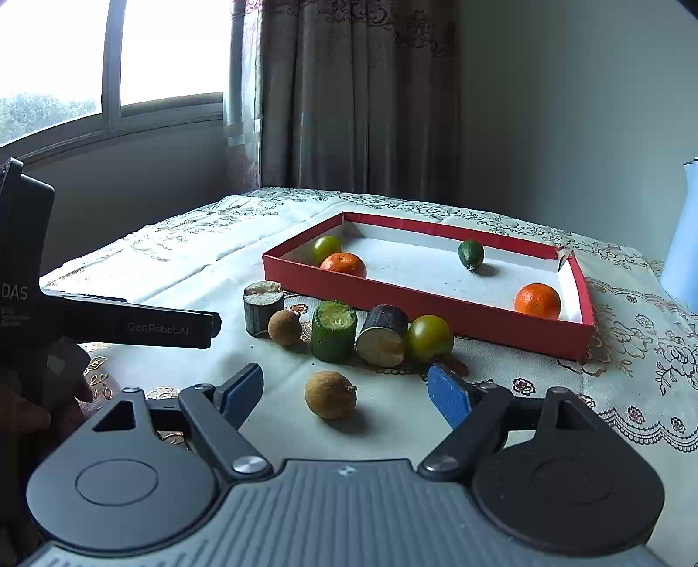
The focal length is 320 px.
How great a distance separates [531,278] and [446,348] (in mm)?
203

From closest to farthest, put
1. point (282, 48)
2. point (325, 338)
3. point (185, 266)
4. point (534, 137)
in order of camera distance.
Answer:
point (325, 338)
point (185, 266)
point (282, 48)
point (534, 137)

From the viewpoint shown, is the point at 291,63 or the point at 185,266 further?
the point at 291,63

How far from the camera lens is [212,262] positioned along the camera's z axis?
38.5 centimetres

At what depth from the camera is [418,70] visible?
1.008 metres

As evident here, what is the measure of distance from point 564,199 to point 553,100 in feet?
1.188

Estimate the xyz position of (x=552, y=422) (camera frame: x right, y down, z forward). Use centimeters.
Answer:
(5.3, 3.4, 6.7)

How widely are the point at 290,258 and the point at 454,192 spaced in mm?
1145

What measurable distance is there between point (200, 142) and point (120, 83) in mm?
337

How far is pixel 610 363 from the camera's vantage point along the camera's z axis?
208 mm

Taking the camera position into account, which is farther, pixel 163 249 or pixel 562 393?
pixel 163 249

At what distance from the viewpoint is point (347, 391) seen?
180 millimetres

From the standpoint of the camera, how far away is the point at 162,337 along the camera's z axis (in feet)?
0.481

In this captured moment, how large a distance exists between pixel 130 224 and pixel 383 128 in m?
0.838

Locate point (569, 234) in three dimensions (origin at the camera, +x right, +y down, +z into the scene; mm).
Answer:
(442, -111, 531)

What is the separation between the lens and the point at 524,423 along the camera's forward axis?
8.2 cm

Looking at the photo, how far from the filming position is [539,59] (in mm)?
793

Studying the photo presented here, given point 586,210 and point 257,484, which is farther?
point 586,210

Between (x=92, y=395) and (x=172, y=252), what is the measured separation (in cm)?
30.5

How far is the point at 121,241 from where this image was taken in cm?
47.8

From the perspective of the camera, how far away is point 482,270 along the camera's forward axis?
36.2cm

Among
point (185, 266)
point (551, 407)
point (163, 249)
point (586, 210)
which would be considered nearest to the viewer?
point (551, 407)

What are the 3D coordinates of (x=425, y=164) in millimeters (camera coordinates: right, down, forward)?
(311, -493, 1189)
